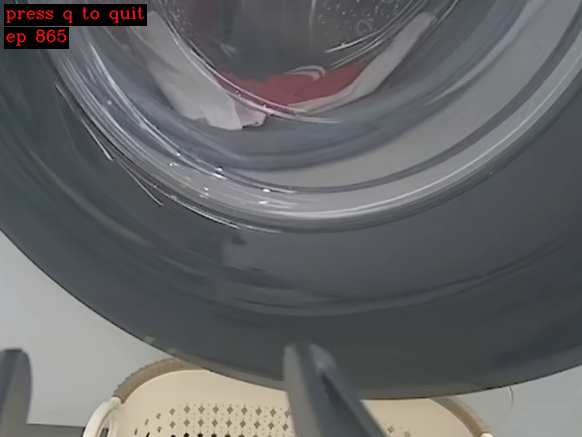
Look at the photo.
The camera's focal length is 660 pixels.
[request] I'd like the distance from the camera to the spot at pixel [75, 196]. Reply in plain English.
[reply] About 35.7 cm from the camera.
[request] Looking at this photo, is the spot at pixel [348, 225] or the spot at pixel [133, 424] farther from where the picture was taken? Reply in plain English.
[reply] That would be the spot at pixel [133, 424].
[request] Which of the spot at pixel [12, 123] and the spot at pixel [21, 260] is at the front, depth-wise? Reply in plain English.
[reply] the spot at pixel [12, 123]
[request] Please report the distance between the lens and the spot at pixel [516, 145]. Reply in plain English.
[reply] About 36.7 cm.
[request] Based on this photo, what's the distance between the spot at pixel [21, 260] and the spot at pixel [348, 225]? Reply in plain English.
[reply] Close to 21.7 cm.
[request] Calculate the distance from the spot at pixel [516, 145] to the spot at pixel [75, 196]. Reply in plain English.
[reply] Close to 23.4 cm.
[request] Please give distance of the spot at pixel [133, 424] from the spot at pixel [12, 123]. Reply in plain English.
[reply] About 23.2 cm, straight-line.
